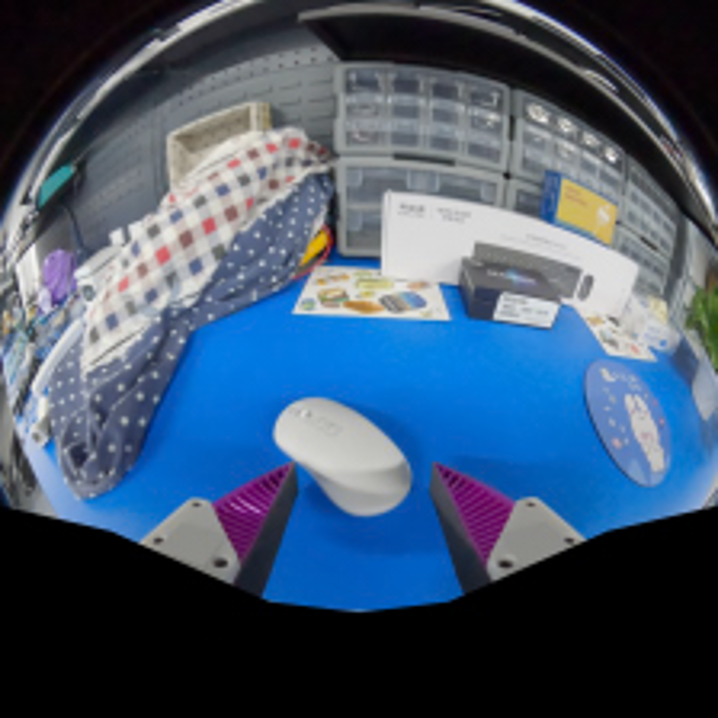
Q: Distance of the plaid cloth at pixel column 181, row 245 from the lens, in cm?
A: 27.3 centimeters.
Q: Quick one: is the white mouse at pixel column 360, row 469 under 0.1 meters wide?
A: Yes.
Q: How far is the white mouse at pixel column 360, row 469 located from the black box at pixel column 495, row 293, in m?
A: 0.279 meters.
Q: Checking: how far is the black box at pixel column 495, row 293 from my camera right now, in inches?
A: 12.9 inches.
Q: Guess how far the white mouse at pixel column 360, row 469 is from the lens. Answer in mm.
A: 184 millimeters.
